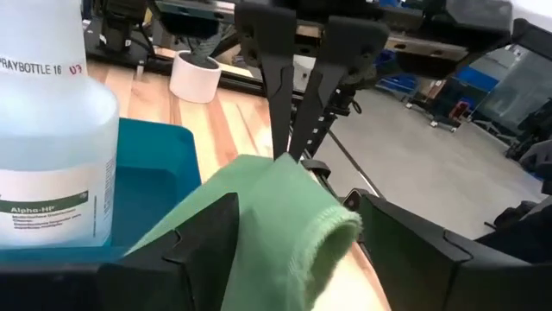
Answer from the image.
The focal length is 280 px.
1. Question for the scene: gripper goes 12 centimeters ahead in its facing direction — is the small teal bin located at (158, 169) still beyond it?
(A) Yes (B) No
(A)
2. How far laterally do the gripper fingers have to travel to be aligned with the small teal bin located at (158, 169)?
(A) 17.4 centimeters right (B) 17.4 centimeters left
(B)
3. fingertips—the light-green cloth located at (299, 230) distance?
(A) 4.4 centimeters (B) 9.0 centimeters (C) 2.1 centimeters
(C)
